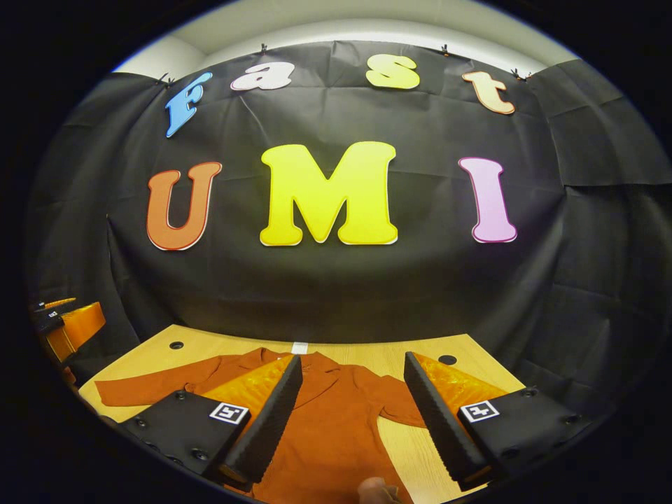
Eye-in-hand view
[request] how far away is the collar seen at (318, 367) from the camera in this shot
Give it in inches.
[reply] 19.9 inches
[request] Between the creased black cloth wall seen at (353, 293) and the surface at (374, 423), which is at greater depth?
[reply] the creased black cloth wall seen at (353, 293)
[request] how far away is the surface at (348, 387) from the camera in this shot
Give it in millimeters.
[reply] 410 millimeters
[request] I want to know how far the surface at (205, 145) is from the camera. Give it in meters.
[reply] 0.573 meters
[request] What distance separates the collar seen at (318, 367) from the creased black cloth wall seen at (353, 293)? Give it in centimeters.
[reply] 24.8 centimeters
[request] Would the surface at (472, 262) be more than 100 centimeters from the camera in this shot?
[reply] no
